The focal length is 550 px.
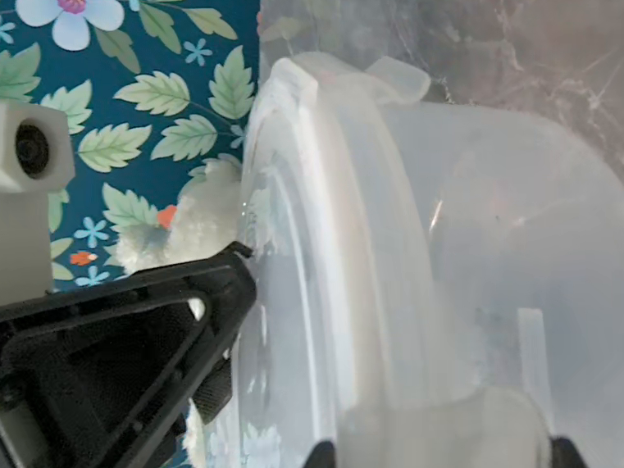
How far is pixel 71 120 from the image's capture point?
0.628m

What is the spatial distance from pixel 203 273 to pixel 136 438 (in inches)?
1.79

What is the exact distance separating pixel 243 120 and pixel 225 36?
0.300 ft

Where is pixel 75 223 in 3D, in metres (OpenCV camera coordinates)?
(-0.245, -0.017, 0.664)

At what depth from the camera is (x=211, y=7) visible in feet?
2.043

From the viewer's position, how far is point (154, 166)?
0.663 metres

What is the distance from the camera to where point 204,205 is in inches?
19.23

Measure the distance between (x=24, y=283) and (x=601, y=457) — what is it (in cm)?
19.6

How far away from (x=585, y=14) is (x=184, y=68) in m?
0.551

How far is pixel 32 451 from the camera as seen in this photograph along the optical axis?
0.174 metres

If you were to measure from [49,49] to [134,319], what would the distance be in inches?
19.75

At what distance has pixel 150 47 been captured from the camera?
623 mm

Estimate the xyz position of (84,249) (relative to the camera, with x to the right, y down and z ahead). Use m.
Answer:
(-0.238, 0.010, 0.674)

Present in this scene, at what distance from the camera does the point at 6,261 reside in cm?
21.9

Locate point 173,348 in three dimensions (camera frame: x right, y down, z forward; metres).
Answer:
(-0.040, 0.031, 0.187)

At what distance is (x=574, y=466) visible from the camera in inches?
3.01

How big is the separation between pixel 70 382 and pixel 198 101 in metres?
0.509

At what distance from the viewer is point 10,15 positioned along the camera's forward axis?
1.919ft
